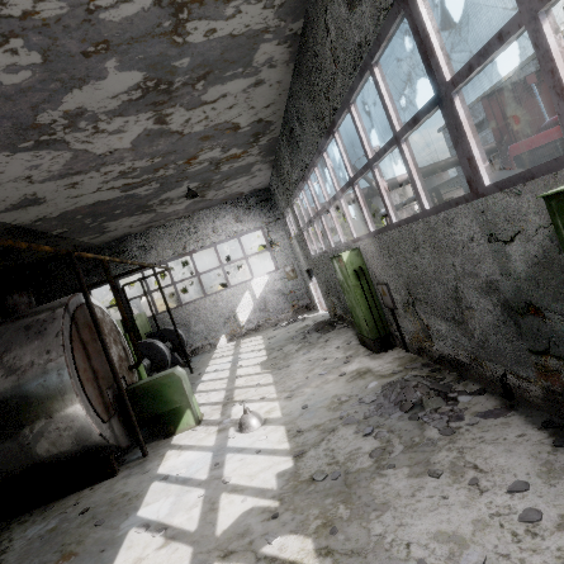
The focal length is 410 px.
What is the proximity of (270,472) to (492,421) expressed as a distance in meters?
3.02

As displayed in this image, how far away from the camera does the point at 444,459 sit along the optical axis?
462 cm

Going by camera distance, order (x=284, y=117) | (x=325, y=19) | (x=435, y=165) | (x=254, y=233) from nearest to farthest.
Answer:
(x=325, y=19) → (x=284, y=117) → (x=435, y=165) → (x=254, y=233)

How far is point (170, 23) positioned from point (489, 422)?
290 inches

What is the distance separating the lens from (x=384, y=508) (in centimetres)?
419

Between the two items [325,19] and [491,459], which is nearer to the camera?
[491,459]

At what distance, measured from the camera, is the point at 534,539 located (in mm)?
3207

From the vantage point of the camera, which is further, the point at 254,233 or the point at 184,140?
the point at 254,233

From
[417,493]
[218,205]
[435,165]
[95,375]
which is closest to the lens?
[417,493]

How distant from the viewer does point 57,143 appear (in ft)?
28.8

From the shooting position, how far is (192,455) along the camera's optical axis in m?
7.57

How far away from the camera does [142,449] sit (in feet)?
27.6

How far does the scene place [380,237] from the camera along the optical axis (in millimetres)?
7847

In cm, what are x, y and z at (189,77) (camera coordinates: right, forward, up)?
(-188, 807, 414)

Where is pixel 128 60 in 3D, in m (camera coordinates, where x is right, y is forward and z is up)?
(-2.63, 6.83, 3.82)

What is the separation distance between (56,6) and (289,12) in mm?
3833

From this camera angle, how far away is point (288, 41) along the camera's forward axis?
8031 millimetres

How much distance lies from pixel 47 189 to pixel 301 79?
293 inches

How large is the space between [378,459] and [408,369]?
117 inches

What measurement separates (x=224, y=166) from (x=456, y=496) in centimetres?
1318

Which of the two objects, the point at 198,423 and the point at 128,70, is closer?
the point at 128,70

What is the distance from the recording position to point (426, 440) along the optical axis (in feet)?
16.8

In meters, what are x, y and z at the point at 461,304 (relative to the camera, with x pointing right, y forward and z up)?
(2.54, 5.72, -0.31)
